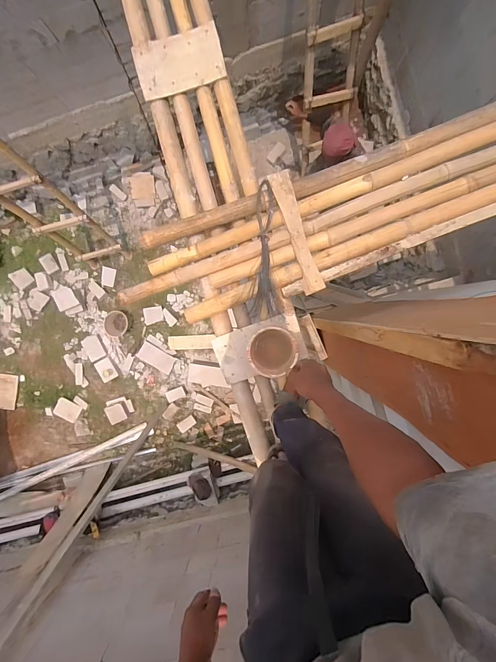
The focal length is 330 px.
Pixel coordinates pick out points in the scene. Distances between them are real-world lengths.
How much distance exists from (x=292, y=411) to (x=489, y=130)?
108.5cm

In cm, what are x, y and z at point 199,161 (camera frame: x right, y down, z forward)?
(-16.6, -58.8, 113.5)

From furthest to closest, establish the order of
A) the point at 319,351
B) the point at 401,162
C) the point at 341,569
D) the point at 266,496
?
the point at 319,351 → the point at 401,162 → the point at 266,496 → the point at 341,569

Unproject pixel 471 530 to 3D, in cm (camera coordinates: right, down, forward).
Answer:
(16.1, 14.4, 23.6)

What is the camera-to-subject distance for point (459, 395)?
26.16 inches

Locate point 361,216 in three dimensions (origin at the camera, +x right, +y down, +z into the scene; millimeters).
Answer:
(370, -372, 1067)

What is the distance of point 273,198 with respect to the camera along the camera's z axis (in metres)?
1.055

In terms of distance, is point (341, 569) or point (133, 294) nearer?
point (341, 569)

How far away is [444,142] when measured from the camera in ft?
3.374

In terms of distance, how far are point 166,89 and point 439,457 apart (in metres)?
1.388

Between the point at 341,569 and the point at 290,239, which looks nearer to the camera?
the point at 341,569

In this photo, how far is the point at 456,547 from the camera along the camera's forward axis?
0.769 feet

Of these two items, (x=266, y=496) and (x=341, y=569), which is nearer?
(x=341, y=569)

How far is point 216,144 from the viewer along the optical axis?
1.124 m

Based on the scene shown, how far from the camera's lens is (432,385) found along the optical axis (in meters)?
0.767

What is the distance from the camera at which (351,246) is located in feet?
3.508

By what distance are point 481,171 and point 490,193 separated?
0.257ft

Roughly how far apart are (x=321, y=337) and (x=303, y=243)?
1.123 m

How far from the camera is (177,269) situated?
3.621 feet

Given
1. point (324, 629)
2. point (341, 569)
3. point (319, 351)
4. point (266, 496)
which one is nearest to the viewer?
point (324, 629)

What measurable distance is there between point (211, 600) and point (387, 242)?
1.048 meters

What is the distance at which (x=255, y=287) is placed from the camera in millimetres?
1081

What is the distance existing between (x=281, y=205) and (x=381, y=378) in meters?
0.670
